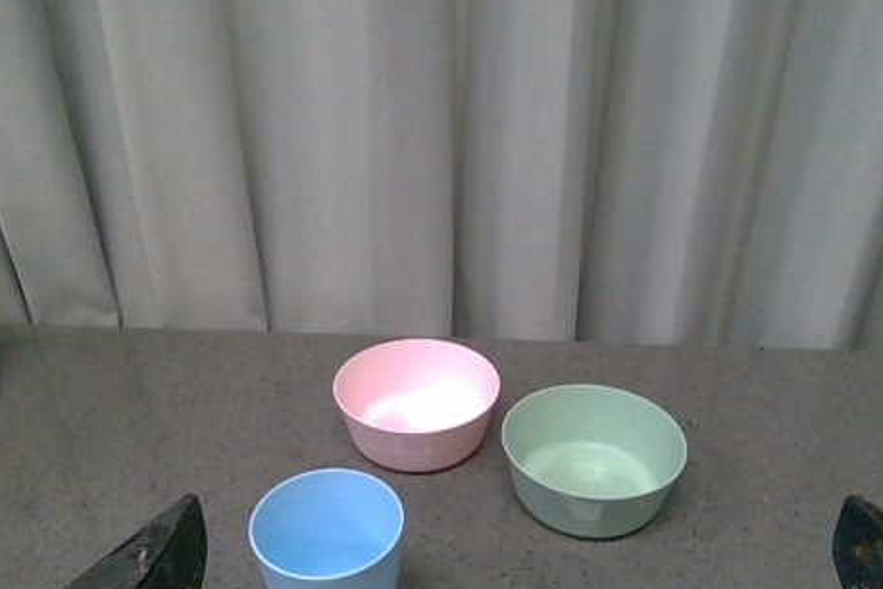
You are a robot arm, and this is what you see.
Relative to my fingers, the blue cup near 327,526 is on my left.
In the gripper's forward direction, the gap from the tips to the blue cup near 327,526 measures 24.2 cm.
